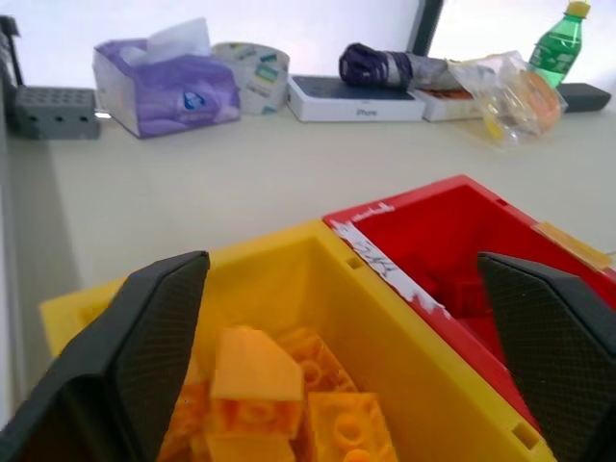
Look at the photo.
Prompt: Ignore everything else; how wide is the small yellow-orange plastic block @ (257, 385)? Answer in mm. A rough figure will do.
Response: 31 millimeters.

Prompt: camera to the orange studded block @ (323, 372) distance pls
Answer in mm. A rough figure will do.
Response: 183 millimeters.

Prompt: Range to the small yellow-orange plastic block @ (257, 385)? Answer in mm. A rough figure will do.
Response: 132 millimeters.

